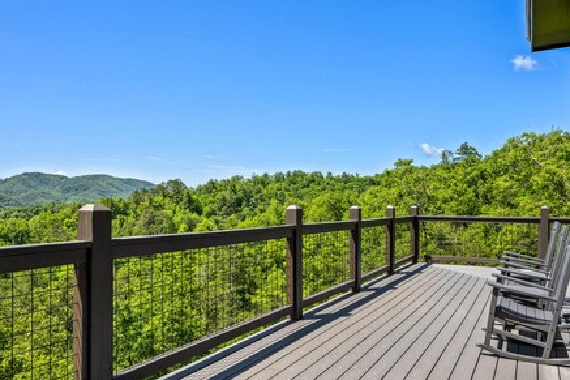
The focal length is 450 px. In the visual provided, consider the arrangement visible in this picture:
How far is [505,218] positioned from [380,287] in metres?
3.03

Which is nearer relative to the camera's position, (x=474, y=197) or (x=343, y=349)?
(x=343, y=349)

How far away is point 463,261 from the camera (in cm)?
852

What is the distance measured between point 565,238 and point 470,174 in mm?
20745

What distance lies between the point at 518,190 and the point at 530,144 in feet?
9.43

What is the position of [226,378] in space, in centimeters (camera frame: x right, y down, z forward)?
(-39, 126, 298)

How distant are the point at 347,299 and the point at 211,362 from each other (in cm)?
252

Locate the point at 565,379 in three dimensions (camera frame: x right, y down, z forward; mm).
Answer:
(1895, 1279, 2946)

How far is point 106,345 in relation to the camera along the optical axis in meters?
2.48

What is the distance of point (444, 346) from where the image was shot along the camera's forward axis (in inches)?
144

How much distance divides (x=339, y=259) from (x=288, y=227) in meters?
3.03

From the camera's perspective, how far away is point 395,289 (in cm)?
610

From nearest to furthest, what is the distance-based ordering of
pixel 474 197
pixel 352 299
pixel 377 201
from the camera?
pixel 352 299
pixel 474 197
pixel 377 201

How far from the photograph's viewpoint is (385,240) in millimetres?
7262

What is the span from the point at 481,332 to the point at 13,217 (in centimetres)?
4380

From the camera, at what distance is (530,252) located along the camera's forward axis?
10210 millimetres

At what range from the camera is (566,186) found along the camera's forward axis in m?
19.0

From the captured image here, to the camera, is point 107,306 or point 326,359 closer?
point 107,306

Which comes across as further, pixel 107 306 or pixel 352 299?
pixel 352 299

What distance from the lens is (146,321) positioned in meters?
18.7

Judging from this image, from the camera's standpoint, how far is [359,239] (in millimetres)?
5784

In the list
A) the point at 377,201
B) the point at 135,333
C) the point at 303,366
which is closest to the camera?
the point at 303,366

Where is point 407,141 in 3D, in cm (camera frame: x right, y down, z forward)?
(1276, -497, 4650)
